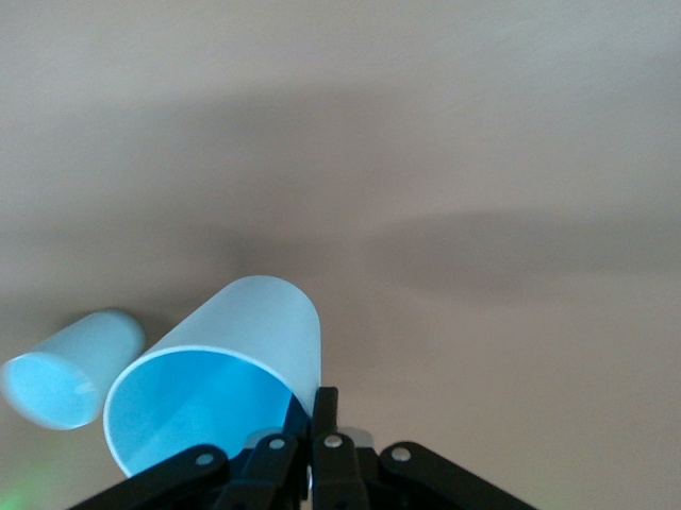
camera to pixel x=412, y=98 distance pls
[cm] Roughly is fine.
Roughly 28 cm.
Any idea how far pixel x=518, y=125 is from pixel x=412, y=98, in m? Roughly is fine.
I get 0.07 m.
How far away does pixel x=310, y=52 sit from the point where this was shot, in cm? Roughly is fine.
Looks like 28 cm.
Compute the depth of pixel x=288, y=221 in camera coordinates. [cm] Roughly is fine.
Somewhere near 33 cm.
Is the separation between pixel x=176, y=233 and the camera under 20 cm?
No.
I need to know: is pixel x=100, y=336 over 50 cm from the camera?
No.
